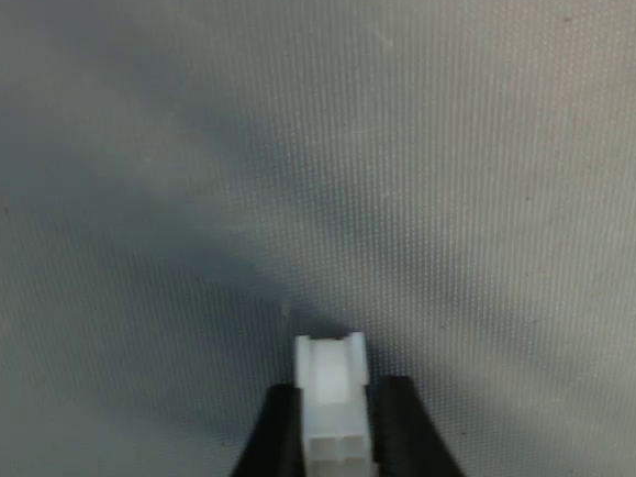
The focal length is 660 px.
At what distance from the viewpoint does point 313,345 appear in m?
0.114

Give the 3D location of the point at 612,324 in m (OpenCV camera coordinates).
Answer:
(0.051, 0.015, 0.117)

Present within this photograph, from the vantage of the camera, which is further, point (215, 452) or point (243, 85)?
point (215, 452)

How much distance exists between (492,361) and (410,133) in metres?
0.045

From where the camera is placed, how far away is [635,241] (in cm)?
11.0

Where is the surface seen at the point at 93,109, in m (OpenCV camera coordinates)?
(-0.033, -0.019, 0.100)

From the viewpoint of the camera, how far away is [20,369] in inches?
4.76

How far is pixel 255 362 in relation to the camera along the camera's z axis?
120 mm

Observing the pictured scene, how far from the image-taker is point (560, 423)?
0.126m

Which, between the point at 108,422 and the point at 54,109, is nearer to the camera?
the point at 54,109

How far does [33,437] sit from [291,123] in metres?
0.080

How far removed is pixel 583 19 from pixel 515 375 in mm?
61

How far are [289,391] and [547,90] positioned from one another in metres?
0.062

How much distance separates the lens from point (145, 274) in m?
0.112

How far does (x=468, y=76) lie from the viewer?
0.098 metres

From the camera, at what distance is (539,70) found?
9.8 cm

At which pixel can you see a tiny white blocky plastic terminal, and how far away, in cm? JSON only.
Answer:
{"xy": [331, 408], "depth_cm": 10.7}
